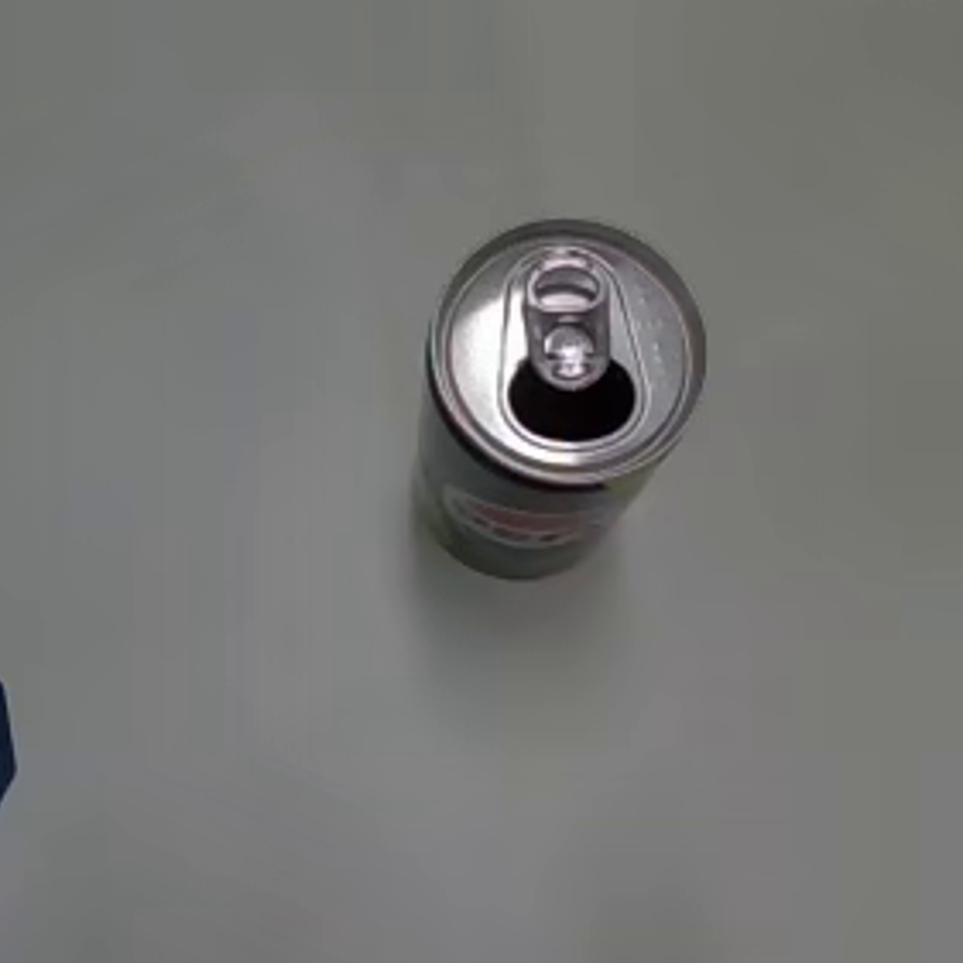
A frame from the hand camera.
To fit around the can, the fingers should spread 1.9 inches.
